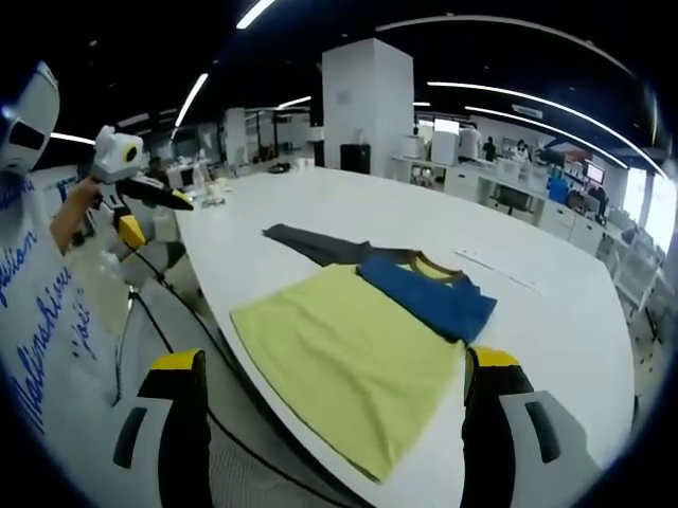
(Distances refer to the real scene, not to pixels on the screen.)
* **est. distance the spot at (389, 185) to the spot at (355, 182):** 198 mm
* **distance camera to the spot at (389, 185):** 1175 mm
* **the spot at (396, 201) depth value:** 929 mm
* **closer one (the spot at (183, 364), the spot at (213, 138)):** The spot at (183, 364)
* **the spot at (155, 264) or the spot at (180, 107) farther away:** The spot at (180, 107)
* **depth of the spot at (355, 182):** 1245 mm
